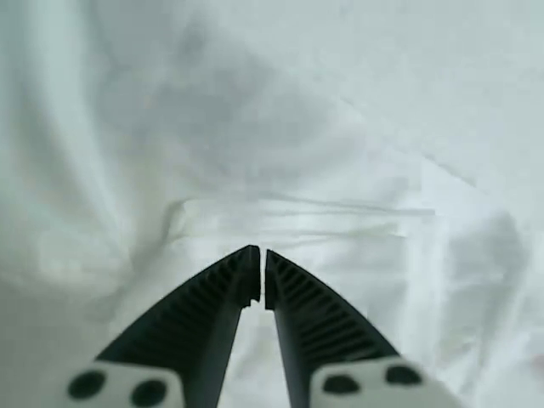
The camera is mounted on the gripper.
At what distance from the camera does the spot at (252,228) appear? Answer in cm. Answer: That's 16.6 cm.
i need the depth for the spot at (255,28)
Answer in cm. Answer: 16.3 cm, roughly.
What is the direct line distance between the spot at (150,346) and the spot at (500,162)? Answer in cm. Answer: roughly 16.3 cm
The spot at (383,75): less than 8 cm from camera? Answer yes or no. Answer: No.
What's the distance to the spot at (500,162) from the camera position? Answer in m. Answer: I'd say 0.174 m.
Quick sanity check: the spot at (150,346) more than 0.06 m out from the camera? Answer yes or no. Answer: Yes.
